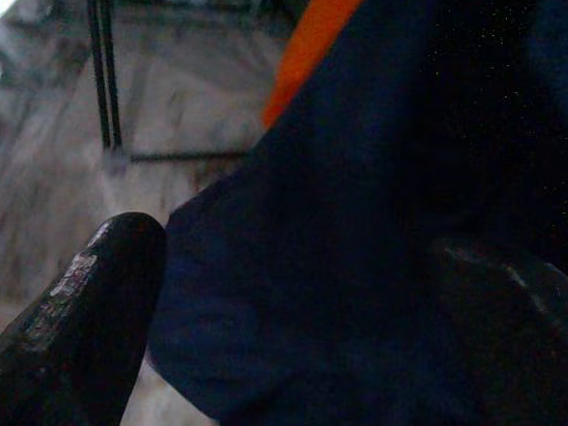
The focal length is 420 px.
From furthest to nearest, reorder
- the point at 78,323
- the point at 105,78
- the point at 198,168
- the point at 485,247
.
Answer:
the point at 198,168
the point at 105,78
the point at 485,247
the point at 78,323

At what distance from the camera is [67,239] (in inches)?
32.93

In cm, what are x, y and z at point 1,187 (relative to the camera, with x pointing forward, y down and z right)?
(87.4, -5.5, -60.1)

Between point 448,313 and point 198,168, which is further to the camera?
point 198,168

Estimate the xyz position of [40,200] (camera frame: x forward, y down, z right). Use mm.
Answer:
(874, -26, -516)

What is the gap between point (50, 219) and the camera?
0.85 meters

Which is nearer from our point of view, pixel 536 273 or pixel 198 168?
pixel 536 273

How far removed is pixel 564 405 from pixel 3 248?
94.3cm

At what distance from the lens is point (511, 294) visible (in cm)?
7.3

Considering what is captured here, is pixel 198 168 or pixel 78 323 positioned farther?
pixel 198 168

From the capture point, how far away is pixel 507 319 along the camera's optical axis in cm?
7.4

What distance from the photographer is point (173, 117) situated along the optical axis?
3.660 ft

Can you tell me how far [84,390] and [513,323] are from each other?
0.07 m

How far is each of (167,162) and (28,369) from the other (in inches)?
39.24

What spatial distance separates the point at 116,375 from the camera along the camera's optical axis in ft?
0.23

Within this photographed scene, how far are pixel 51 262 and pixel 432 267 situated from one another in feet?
2.83

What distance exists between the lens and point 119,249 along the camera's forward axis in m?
0.08

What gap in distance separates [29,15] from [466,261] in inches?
49.14

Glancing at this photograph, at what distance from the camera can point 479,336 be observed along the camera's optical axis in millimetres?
82

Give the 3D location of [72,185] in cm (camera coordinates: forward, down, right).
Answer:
(91.2, -6.2, -46.8)

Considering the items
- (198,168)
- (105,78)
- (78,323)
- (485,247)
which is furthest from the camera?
(198,168)

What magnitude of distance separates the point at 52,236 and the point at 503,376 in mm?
913

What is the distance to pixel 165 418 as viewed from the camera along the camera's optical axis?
2.239ft
